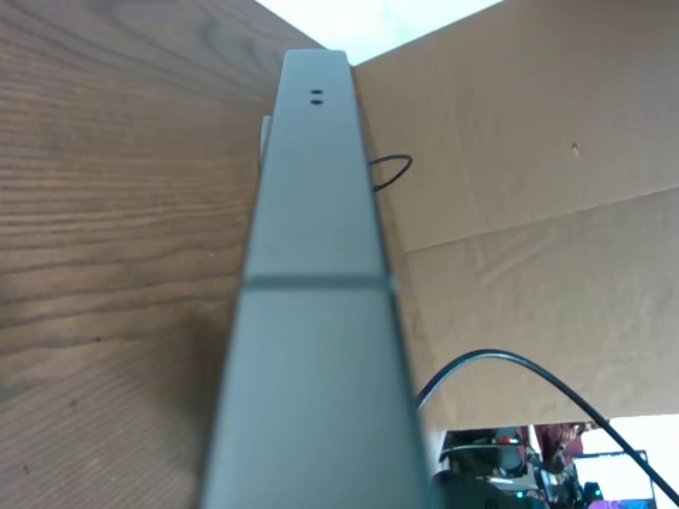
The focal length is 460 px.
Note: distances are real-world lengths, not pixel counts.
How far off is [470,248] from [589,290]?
0.229m

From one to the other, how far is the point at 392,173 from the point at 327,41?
11.30 inches

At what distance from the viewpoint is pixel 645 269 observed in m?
0.826

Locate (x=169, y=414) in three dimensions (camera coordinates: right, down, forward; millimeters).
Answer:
(-119, 112, 317)

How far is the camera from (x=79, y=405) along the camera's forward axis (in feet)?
0.849

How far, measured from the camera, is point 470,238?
92.9 centimetres

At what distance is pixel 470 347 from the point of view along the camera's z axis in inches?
37.90

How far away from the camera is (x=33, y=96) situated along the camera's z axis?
0.277 meters

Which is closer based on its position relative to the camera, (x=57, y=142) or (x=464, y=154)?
(x=57, y=142)

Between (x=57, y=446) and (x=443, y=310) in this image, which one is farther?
(x=443, y=310)

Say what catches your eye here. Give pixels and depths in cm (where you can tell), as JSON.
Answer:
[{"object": "phone", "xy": [314, 269]}, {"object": "cardboard wall", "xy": [582, 212], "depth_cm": 85.0}]

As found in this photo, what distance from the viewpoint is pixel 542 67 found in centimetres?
83.3

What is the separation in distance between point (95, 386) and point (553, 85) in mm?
862

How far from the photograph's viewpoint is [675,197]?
0.794 metres

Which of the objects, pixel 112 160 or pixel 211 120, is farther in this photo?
pixel 211 120

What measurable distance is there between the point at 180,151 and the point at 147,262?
0.378ft

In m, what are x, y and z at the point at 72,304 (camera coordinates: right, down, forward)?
(-0.159, 0.030, 0.269)

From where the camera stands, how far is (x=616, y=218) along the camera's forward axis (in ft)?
2.729
